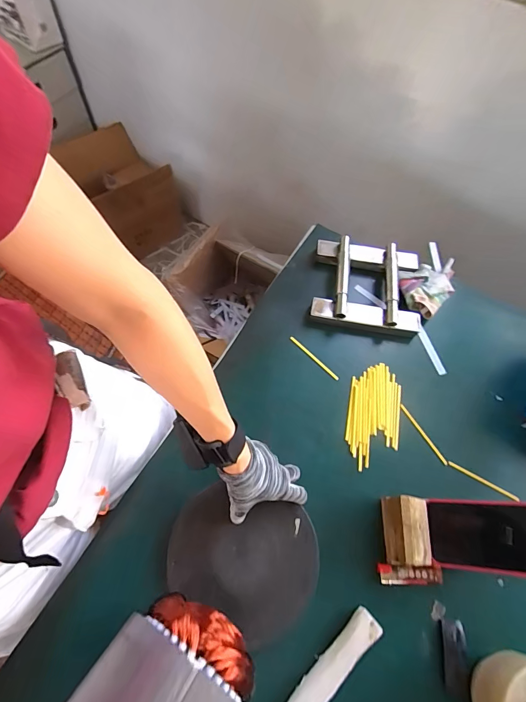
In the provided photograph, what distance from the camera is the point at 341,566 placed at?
47.3 centimetres

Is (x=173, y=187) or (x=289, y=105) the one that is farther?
(x=173, y=187)

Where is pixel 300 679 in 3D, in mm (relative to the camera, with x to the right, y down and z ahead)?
(44, 390, 413)

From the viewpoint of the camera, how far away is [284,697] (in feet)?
1.330

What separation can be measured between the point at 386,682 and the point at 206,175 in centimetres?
150.1

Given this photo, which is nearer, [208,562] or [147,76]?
[208,562]

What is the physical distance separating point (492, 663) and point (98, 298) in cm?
57.2

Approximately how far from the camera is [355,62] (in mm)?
910

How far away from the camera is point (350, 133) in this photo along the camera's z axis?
1068 mm

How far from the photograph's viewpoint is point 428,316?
64.3cm

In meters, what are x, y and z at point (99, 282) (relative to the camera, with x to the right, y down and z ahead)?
(-0.120, -0.050, 0.255)

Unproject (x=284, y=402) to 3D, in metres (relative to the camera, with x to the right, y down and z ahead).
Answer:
(0.036, 0.087, 0.582)

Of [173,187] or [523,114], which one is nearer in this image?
[523,114]

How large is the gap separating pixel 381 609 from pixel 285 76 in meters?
1.382

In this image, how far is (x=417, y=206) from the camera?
1.070m

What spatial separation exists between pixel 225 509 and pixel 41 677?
26.0 centimetres

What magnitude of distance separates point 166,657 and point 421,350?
553 millimetres

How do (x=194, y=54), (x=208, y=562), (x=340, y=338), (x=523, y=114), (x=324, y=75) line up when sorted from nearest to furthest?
(x=208, y=562) < (x=340, y=338) < (x=523, y=114) < (x=324, y=75) < (x=194, y=54)

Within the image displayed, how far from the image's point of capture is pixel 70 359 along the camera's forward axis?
35.7 cm

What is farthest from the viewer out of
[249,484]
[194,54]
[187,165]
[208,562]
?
[187,165]

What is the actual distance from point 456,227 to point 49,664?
1.313 meters

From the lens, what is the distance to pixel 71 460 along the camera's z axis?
0.349m

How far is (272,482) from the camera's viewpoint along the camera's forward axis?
441 mm
